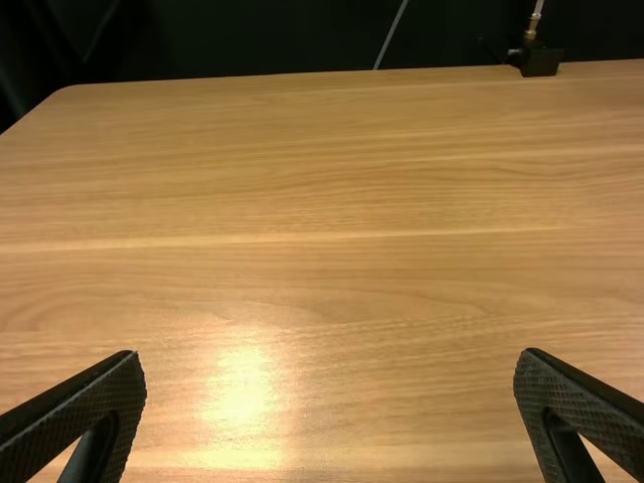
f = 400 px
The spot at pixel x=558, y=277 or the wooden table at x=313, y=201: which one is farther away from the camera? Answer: The wooden table at x=313, y=201.
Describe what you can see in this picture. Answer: A bare, light wood-grain tabletop in front of a dark background, with two black gripper fingers at the bottom corners and a small black fixture on the far edge.
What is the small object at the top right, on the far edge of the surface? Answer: A small black clamp or mount
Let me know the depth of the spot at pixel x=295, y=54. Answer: About 0.604 meters.
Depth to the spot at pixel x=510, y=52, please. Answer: About 0.538 meters.
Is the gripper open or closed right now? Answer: It is open
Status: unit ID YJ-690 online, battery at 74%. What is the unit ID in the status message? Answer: The unit ID is YJ-690.
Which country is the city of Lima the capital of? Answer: Lima is the capital of Peru.
